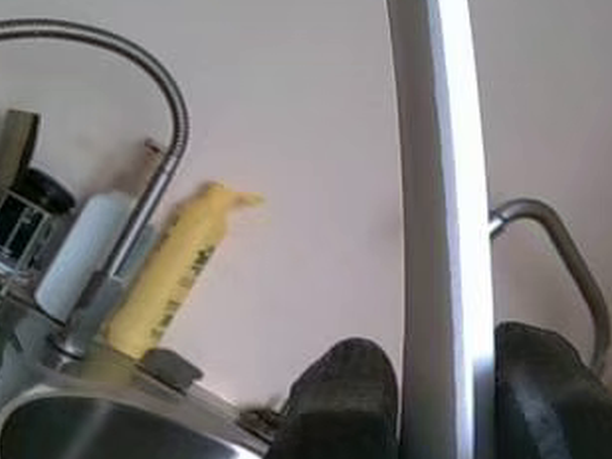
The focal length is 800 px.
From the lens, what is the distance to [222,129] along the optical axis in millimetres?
802

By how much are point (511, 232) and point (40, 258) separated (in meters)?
0.46

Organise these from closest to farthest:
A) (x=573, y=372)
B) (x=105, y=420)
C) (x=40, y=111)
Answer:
(x=573, y=372) < (x=105, y=420) < (x=40, y=111)

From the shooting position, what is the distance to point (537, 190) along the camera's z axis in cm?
82.1

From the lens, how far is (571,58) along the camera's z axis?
2.728 ft

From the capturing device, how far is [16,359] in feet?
1.99

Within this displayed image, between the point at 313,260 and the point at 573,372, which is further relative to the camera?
the point at 313,260

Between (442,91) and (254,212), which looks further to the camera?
(254,212)

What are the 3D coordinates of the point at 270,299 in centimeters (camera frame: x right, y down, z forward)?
(-3.6, 7.1, 80.1)

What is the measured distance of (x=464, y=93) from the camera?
0.09 m

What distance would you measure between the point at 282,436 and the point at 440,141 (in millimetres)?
38

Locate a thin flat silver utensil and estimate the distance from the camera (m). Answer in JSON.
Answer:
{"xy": [430, 238], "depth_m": 0.086}

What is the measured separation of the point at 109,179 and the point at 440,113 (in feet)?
2.42

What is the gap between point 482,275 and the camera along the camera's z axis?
83mm

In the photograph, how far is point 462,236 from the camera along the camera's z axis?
8.4 cm

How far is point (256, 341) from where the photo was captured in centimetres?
80.0

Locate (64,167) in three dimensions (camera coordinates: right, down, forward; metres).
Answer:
(-0.232, -0.058, 0.797)

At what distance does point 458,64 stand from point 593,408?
4.3cm
